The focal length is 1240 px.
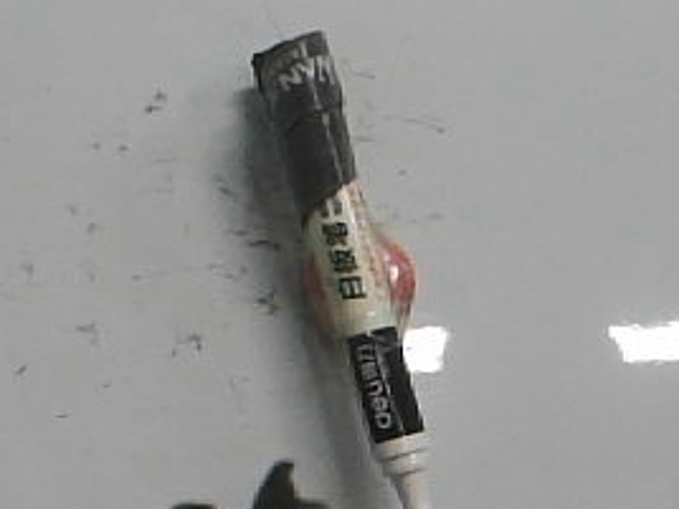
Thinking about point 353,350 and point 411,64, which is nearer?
point 353,350

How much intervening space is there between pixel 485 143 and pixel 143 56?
10.0 centimetres

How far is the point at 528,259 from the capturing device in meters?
0.352

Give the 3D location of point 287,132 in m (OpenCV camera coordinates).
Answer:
(-0.014, -0.032, 0.328)

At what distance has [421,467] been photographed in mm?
319

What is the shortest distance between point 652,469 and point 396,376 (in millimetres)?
81

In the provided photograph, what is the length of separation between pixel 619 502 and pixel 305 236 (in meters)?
0.113

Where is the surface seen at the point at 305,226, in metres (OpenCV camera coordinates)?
(-0.009, -0.007, 0.328)

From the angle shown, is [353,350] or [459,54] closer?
[353,350]

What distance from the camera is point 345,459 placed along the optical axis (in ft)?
1.118

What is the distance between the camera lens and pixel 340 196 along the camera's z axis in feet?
1.066

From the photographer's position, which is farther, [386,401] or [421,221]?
[421,221]

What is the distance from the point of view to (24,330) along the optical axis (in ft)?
1.119

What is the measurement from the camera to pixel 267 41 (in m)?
0.357

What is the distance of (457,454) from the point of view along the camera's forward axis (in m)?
0.344

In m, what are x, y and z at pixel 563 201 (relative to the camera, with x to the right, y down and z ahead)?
(0.063, -0.015, 0.355)

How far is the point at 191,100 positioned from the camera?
1.158 ft

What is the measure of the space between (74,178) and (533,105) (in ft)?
0.431

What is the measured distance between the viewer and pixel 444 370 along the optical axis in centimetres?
34.6

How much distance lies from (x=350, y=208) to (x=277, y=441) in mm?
68

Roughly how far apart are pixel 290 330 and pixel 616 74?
118 mm
